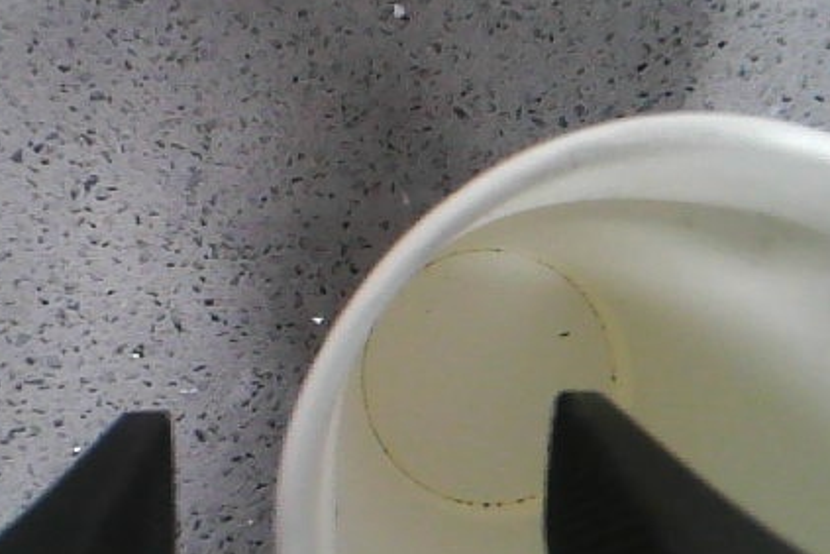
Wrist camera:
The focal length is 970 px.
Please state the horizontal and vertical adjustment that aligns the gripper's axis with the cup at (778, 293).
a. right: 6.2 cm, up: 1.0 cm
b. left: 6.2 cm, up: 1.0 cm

a

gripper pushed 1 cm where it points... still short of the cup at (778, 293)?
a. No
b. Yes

b

